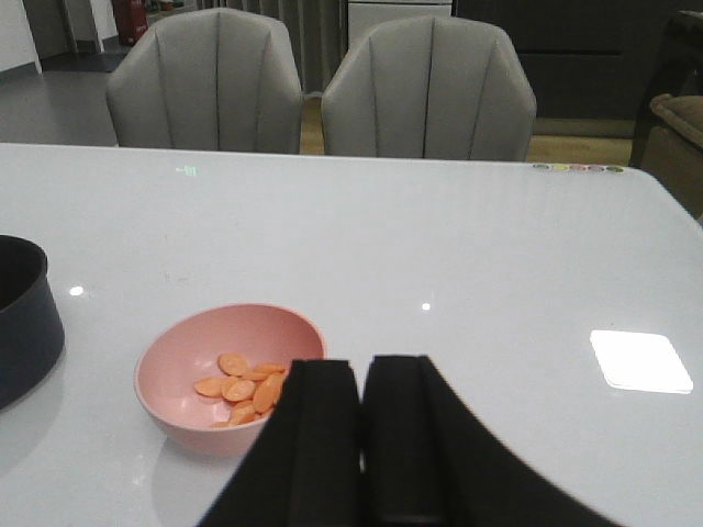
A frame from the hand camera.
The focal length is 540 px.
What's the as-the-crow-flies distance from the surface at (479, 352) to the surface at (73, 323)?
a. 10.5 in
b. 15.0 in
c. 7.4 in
b
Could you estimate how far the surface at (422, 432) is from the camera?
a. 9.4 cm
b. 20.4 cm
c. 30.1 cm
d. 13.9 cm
a
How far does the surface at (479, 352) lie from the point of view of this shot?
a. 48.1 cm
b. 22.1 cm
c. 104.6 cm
a
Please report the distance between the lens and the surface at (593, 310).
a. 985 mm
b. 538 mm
b
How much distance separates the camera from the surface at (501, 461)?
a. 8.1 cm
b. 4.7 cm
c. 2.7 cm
a
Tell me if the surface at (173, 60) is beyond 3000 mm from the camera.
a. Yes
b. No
b
